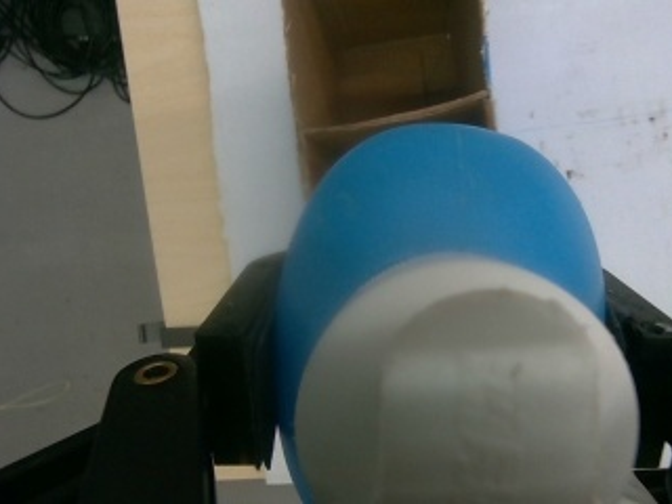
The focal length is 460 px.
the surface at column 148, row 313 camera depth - 4 feet
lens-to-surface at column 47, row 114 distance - 4 feet
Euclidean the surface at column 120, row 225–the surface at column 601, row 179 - 4 feet
